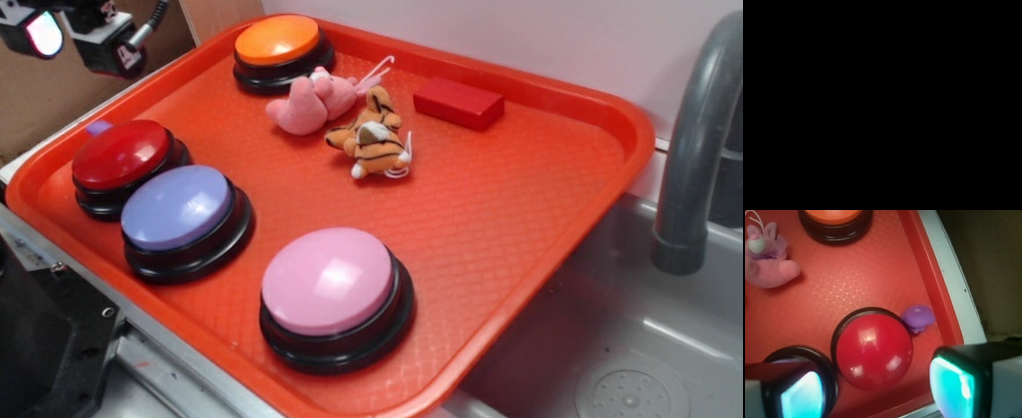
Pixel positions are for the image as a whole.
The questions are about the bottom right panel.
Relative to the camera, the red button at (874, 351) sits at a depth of 5 inches.
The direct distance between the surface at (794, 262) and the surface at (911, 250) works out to 5 inches.
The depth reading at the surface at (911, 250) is 7 inches.
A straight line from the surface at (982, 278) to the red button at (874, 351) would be 7 inches long.
